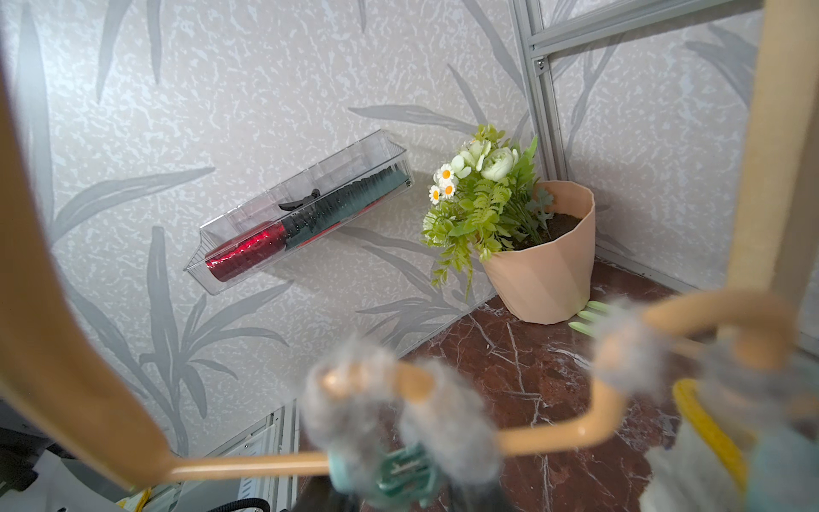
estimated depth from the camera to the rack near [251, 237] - 16.6 inches
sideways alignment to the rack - Left 8.6 inches
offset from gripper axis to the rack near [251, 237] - Left 8.6 inches and down 3.0 inches
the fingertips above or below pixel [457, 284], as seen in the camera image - Below
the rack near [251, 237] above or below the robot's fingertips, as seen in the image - Above
